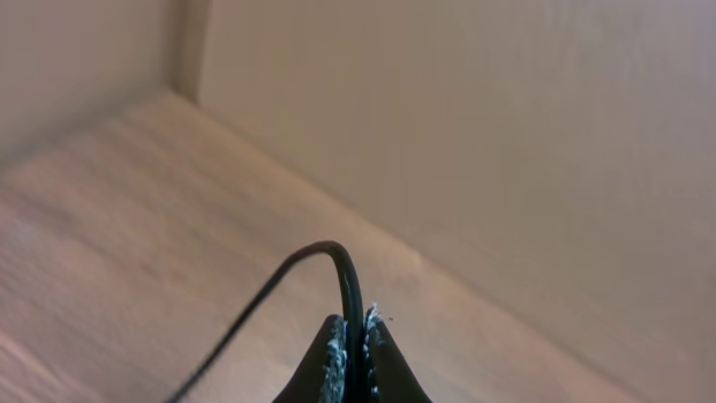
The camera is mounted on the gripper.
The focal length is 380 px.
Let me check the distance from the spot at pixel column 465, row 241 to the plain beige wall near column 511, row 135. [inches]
7.2 in
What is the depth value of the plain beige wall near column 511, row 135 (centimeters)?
44.3 cm
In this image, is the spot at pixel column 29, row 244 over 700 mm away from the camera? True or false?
false
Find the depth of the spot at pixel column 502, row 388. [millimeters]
508 mm
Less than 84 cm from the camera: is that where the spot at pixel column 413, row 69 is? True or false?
true
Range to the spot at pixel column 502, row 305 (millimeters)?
599 mm
